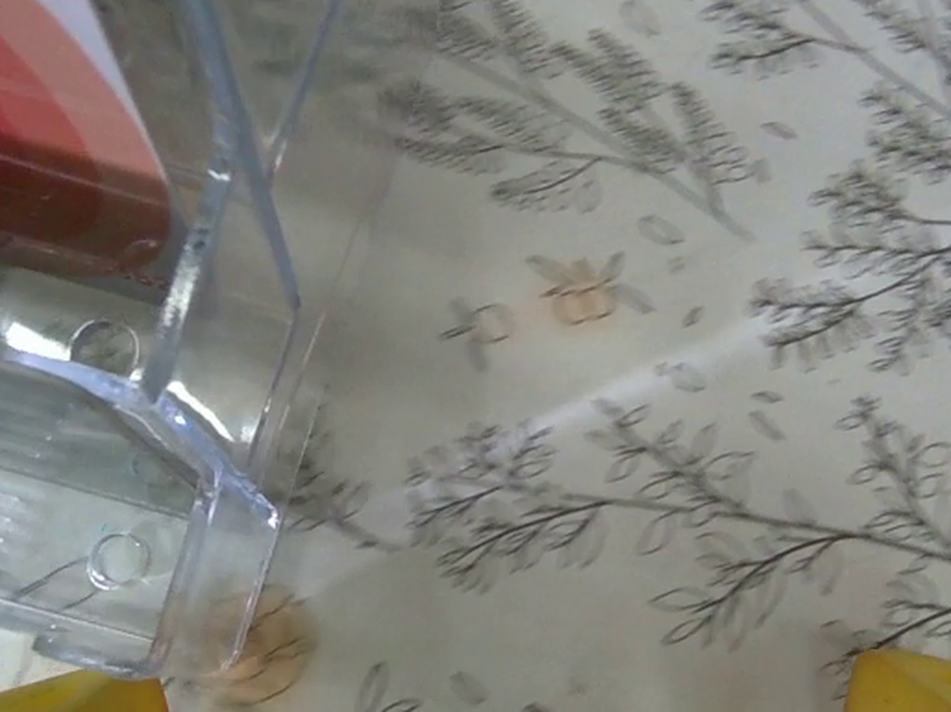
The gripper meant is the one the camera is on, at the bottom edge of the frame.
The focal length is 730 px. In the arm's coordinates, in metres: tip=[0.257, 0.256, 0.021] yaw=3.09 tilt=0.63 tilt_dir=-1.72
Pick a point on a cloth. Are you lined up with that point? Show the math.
Cloth: pixel (679, 439)
Spot straight below the gripper: (504, 683)
Error right in the picture ≈ 0.027 m
Error up in the picture ≈ 0.034 m
Picture right, in the arm's axes = (cos(yaw), sin(yaw)) = (cos(3.09), sin(3.09)) = (-0.999, 0.052)
Picture up, in the arm's axes = (-sin(yaw), cos(yaw)) = (-0.052, -0.999)
Move = error right × picture right + error up × picture up = 0.027 × (-0.999, 0.052) + 0.034 × (-0.052, -0.999) = (-0.029, -0.033) m
Goal = tip + move = (0.257, 0.256) + (-0.029, -0.033) = (0.228, 0.223) m
Distance to move = √((-0.029)² + (-0.033)²) = 0.044 m
Lined up (within 0.02 m)? 0.044 ≥ 0.02, so no
